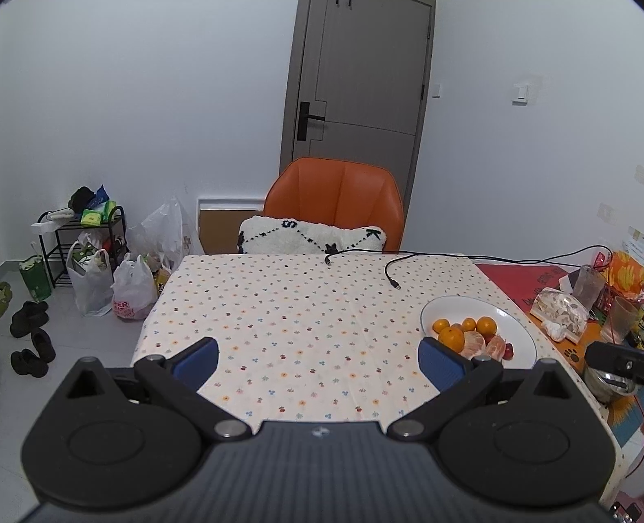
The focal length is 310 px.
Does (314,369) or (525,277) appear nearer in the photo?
(314,369)

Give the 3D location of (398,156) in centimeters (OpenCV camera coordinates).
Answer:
(49.6, -68.3, 185.1)

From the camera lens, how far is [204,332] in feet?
1.346

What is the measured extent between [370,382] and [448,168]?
1.511m

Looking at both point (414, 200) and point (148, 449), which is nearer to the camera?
point (148, 449)

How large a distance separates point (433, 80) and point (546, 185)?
1103mm

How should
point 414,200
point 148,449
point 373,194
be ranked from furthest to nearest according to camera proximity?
point 414,200
point 373,194
point 148,449

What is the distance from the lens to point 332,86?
1.570 meters

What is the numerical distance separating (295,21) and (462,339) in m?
1.801

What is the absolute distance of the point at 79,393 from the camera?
2.46 inches

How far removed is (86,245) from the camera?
1375 millimetres

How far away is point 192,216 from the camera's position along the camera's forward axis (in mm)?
1705

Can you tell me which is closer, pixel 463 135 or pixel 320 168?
pixel 320 168

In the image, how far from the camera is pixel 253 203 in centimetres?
178.4

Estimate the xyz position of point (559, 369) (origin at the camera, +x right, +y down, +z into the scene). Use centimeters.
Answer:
(7.8, 3.5, 7.2)

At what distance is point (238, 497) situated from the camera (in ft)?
0.125

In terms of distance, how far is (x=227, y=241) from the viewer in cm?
174.2

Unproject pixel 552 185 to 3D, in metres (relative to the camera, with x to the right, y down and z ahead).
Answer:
(0.871, -0.290, 0.874)

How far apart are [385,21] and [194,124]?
4.355 ft

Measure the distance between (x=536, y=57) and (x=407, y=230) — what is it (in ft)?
4.612

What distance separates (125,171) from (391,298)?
175.7 centimetres

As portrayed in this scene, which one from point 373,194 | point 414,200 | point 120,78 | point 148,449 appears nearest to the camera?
point 148,449

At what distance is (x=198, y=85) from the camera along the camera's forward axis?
141.3 centimetres
